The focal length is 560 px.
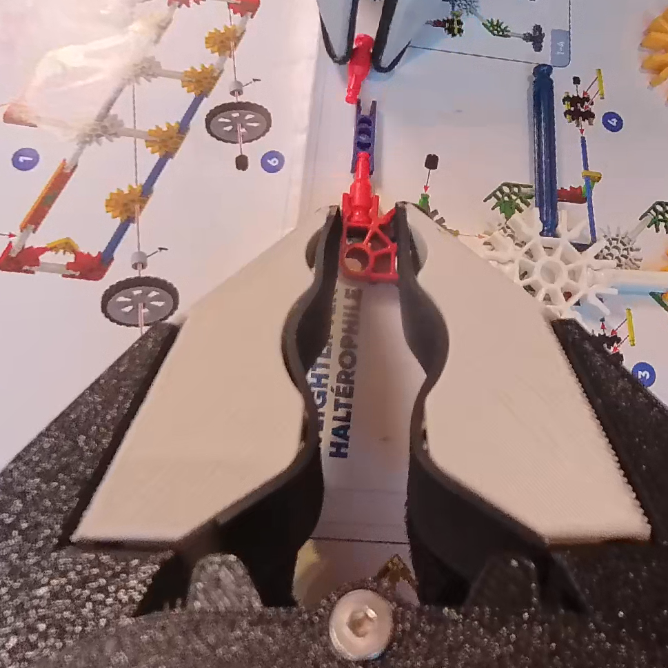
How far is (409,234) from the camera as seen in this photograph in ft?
0.396

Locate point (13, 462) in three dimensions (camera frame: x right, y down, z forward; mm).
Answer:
(-41, 16, 79)

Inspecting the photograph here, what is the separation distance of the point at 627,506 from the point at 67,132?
0.521 ft

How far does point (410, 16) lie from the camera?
0.139 meters

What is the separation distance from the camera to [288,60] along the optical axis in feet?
0.521

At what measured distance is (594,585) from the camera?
0.061 m

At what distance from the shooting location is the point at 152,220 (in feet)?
0.499

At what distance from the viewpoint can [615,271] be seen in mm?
149

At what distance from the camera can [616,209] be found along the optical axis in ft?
0.513

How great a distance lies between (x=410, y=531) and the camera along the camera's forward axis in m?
0.142

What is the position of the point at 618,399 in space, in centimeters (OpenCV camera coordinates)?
(4.2, 0.9, 8.0)

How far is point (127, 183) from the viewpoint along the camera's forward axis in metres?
0.153

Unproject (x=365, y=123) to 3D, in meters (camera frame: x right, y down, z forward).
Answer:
(0.010, -0.062, 0.155)
